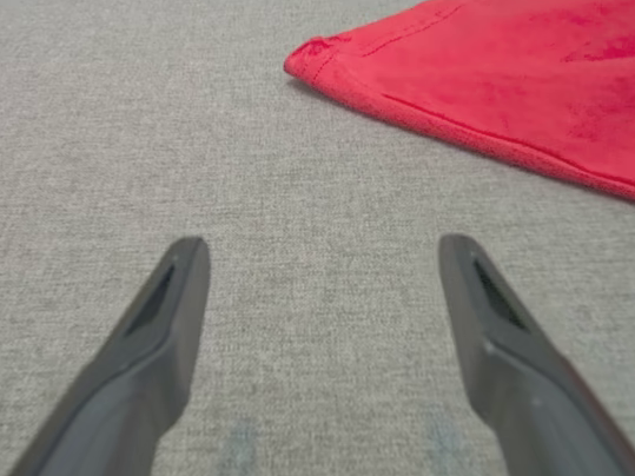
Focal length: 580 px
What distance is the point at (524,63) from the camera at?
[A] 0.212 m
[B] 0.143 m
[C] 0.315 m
[A]
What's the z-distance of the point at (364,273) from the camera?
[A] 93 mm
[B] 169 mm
[B]
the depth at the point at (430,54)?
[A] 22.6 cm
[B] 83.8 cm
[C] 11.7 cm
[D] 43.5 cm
[A]
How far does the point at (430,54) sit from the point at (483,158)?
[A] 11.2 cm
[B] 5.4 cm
[B]
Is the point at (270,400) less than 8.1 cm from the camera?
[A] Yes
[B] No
[B]
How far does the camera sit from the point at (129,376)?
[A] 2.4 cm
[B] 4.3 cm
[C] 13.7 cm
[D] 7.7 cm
[D]
